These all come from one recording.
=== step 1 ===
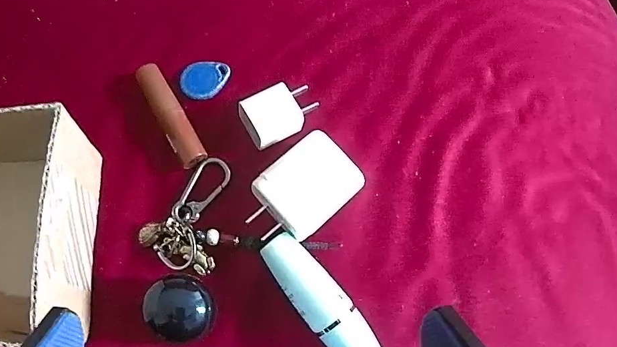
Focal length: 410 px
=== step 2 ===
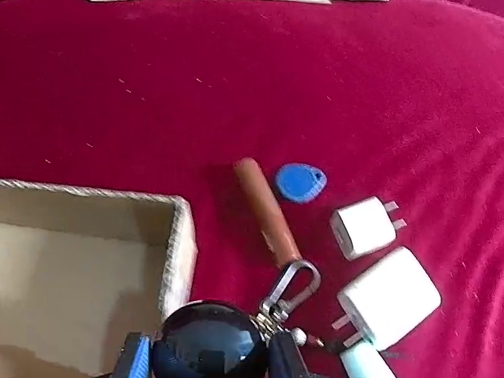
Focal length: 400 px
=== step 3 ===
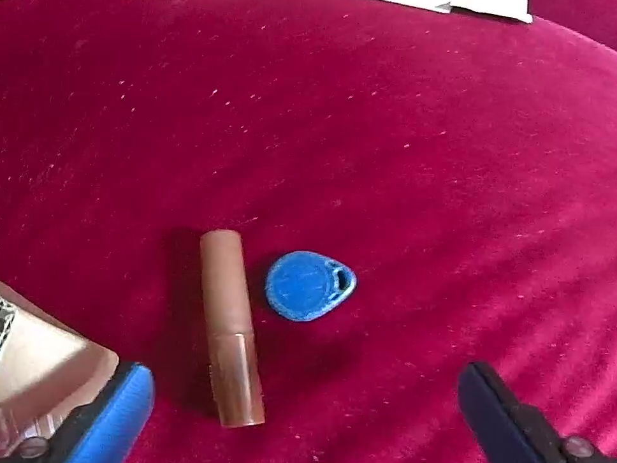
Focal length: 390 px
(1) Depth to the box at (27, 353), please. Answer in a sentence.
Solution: From where the picture was taken, the box at (27, 353) is about 88 mm away.
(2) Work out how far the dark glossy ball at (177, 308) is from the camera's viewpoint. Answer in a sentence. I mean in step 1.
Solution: The range from the camera to the dark glossy ball at (177, 308) is 191 mm.
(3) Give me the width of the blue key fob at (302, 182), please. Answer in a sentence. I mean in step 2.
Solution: A gripper closing on the blue key fob at (302, 182) needs an opening of about 37 mm.
